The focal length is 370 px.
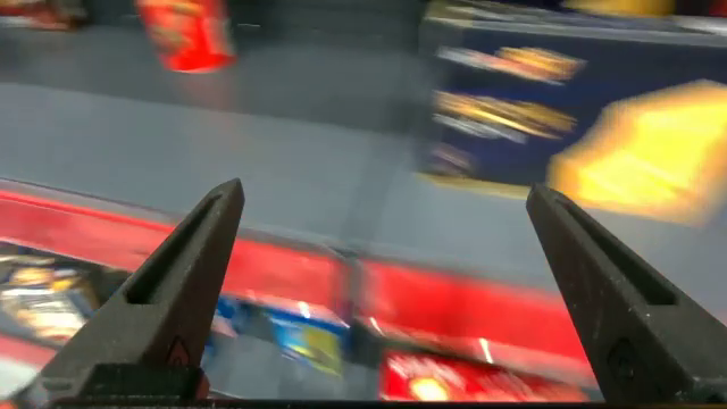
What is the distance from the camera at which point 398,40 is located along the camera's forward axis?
1.466 ft

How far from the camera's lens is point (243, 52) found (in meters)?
0.437

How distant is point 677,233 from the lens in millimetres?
239

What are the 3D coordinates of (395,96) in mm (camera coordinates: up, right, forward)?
(108, 33, 371)

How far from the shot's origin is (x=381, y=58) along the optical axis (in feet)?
1.404

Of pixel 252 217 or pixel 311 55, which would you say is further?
pixel 311 55

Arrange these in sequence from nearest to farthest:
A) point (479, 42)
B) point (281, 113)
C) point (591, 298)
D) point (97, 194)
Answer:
point (591, 298) < point (479, 42) < point (97, 194) < point (281, 113)

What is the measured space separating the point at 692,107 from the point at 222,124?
0.346 m

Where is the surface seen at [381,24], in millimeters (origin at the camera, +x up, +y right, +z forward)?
(213, 21, 439)

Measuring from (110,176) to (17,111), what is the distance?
0.172 meters

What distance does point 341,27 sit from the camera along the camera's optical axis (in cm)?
44.8

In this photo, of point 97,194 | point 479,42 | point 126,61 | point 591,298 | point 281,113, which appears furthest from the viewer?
point 126,61

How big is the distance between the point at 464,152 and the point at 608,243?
0.184 metres

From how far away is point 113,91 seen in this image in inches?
15.28

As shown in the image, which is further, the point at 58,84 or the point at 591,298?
the point at 58,84

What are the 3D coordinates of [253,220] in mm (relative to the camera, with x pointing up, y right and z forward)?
(-12, -75, 254)

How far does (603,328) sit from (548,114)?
0.190m

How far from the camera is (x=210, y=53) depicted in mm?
398

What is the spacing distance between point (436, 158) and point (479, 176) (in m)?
0.034

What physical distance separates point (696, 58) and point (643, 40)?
0.031 metres

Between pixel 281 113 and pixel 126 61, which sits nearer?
pixel 281 113

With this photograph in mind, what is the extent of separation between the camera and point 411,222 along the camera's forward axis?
0.820 ft

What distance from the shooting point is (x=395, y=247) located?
0.771 ft
